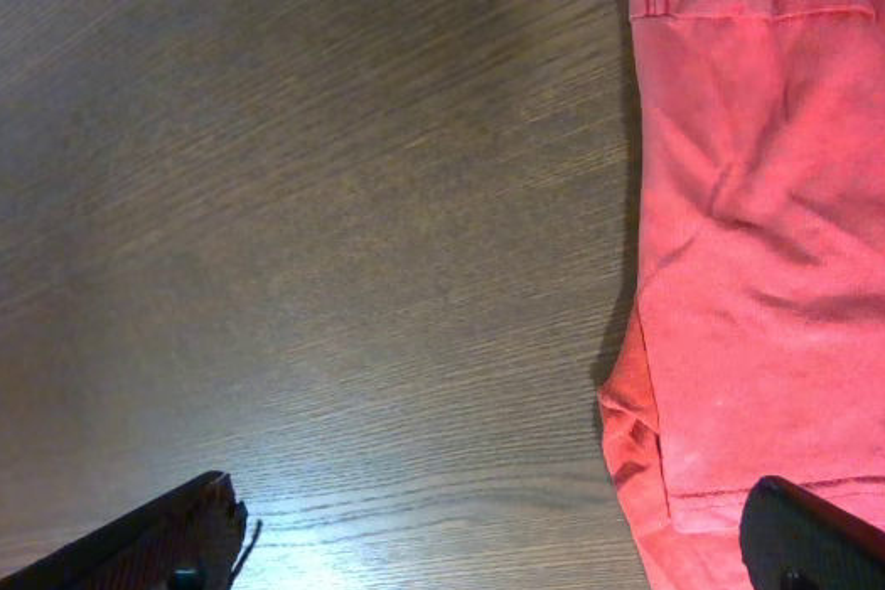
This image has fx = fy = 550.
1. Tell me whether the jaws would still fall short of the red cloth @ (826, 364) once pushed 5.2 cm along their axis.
Yes.
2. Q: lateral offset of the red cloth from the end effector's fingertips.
I'd say 11.8 cm to the right.
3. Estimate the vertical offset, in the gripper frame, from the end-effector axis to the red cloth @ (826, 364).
You'd move 2.9 cm down.
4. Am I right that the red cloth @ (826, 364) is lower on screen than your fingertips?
No.
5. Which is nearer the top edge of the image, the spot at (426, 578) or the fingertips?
The fingertips are nearer the top of the image than the spot at (426, 578).
